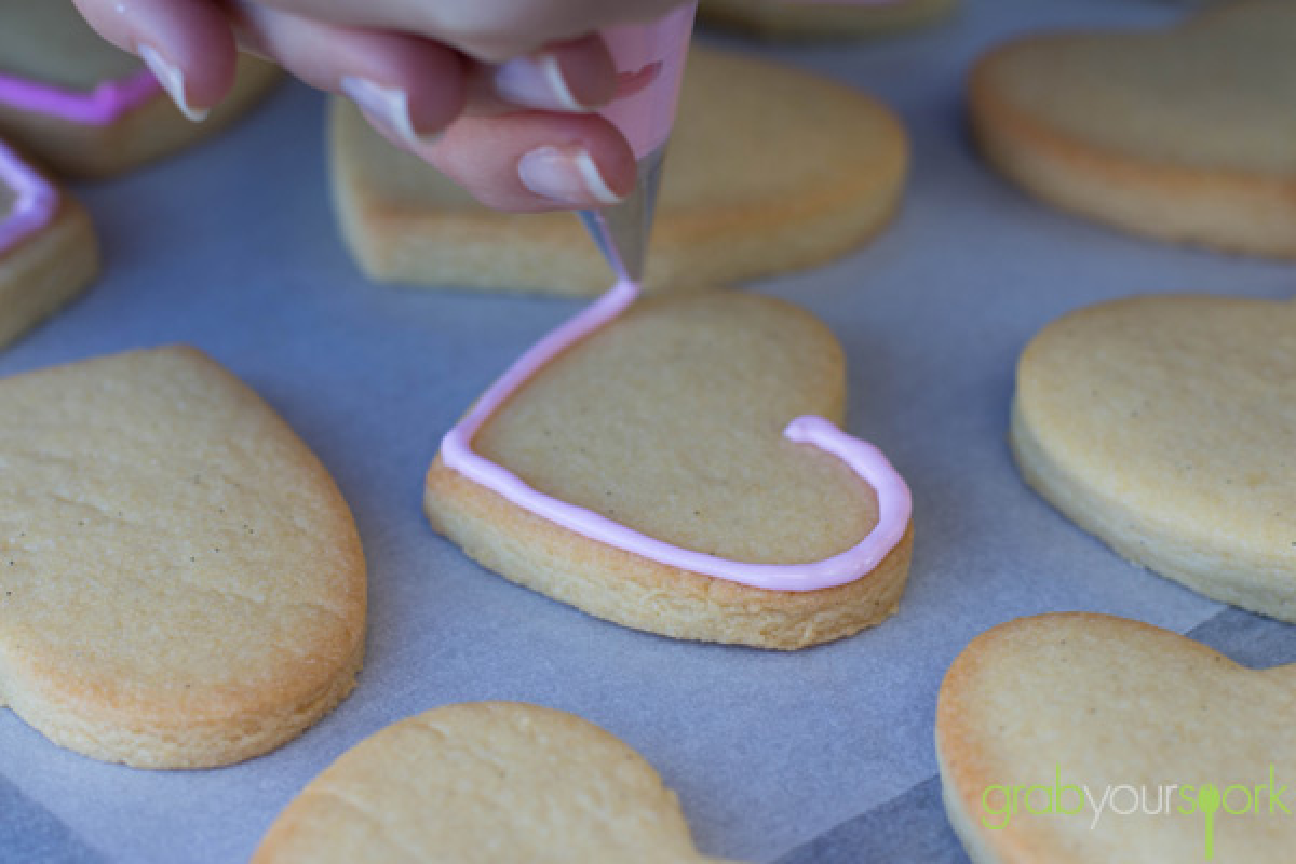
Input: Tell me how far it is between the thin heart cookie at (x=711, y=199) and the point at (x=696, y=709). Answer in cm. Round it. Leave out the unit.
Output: 8
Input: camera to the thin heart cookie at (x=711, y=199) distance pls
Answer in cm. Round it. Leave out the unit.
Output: 28
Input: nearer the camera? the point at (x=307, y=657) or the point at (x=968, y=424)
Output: point at (x=307, y=657)
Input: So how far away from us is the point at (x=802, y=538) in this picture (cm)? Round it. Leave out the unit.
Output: 23
